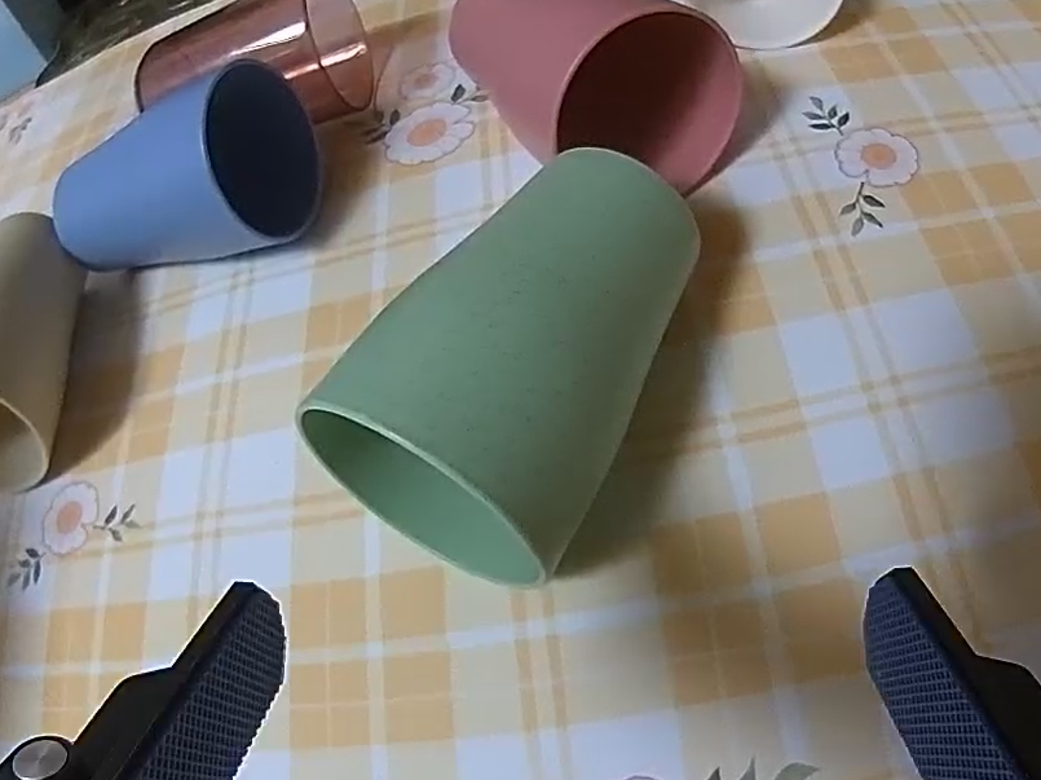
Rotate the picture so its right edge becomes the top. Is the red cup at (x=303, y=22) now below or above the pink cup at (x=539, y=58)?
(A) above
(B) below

(B)

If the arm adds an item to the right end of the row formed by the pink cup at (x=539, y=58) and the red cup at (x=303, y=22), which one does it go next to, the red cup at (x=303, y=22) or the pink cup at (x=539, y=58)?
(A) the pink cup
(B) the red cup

(A)

